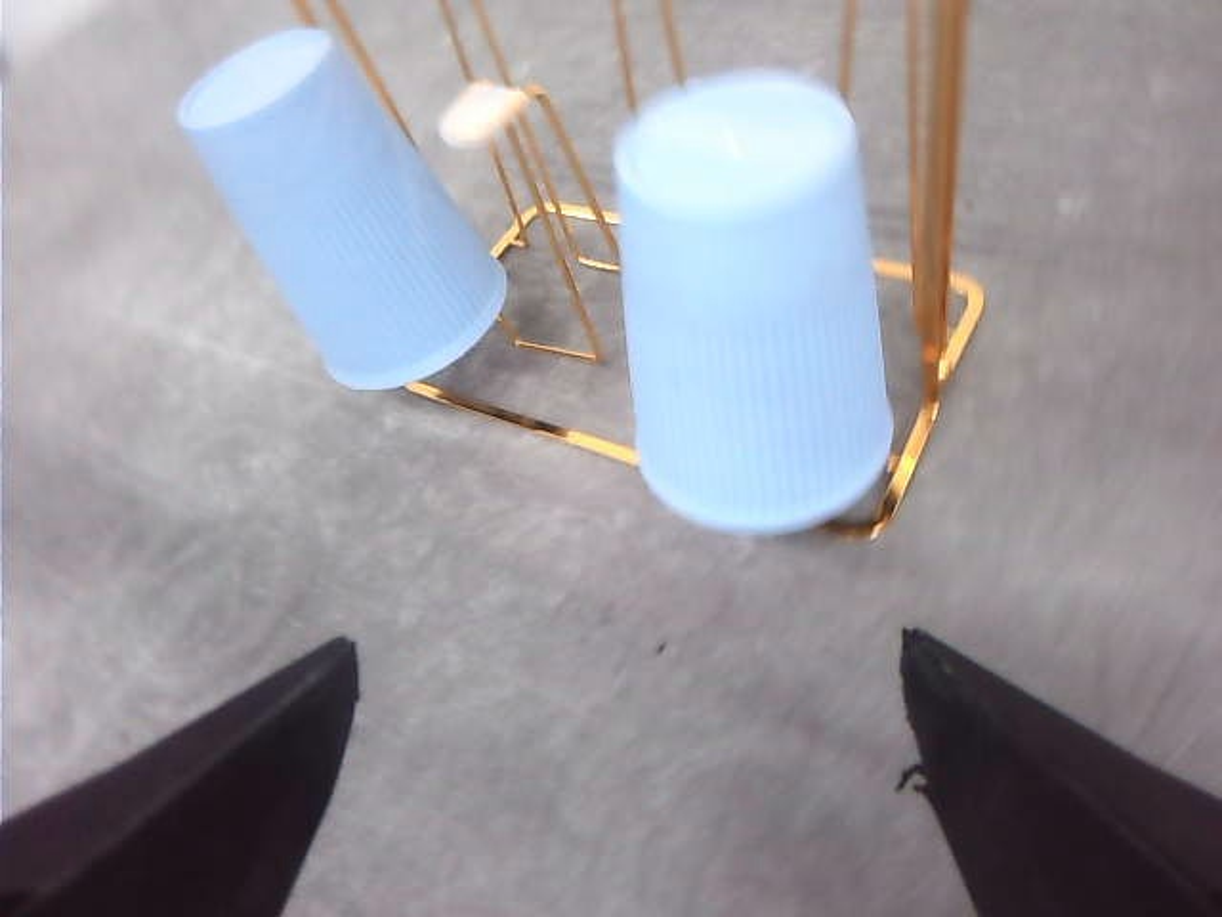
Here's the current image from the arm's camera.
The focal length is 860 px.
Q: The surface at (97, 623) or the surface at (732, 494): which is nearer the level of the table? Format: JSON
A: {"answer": "surface at (97, 623)"}
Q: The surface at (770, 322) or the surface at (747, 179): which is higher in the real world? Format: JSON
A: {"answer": "surface at (747, 179)"}
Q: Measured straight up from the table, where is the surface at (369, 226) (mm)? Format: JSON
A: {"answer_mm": 102}
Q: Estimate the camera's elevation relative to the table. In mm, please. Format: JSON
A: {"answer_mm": 267}
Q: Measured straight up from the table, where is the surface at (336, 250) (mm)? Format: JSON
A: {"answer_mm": 99}
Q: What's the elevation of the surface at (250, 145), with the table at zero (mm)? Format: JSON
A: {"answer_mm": 139}
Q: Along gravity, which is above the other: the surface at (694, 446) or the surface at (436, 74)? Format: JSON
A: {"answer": "surface at (694, 446)"}
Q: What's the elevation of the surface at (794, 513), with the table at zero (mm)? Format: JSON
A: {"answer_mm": 46}
